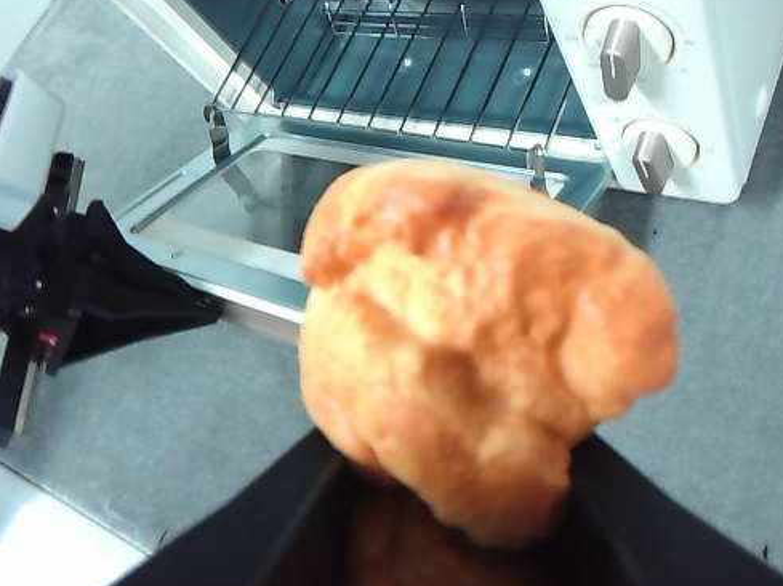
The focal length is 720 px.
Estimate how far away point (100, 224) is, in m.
0.42
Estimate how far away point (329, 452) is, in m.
0.10
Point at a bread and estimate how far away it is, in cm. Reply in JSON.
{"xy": [482, 324], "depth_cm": 8.5}
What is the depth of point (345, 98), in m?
0.54
